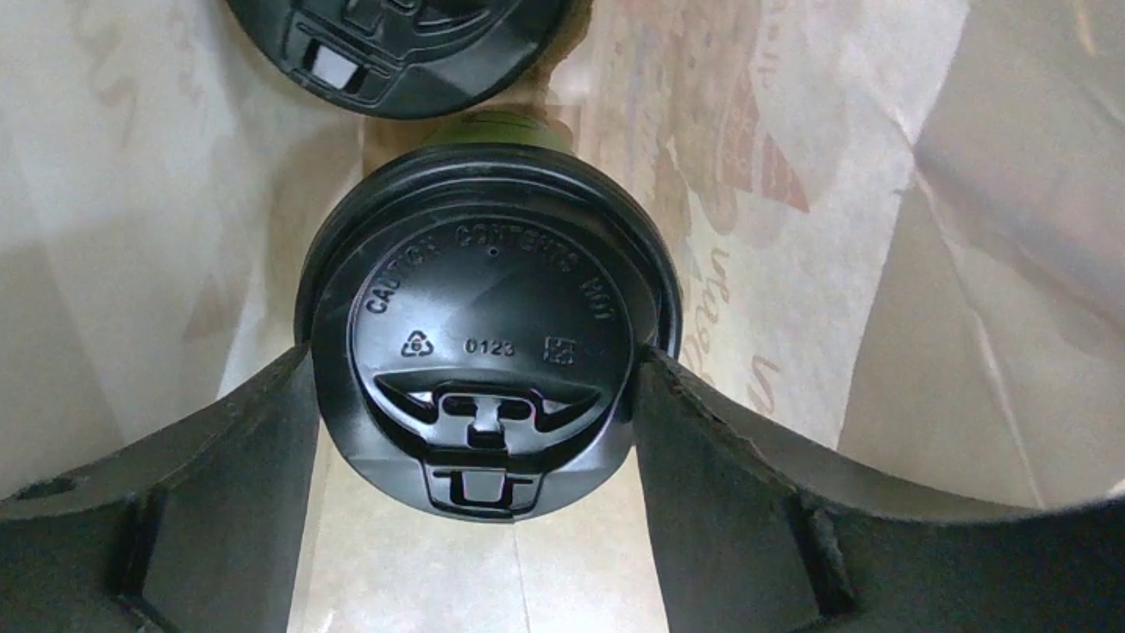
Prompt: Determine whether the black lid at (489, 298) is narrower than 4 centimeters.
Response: no

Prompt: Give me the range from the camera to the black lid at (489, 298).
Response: 13.9 centimeters

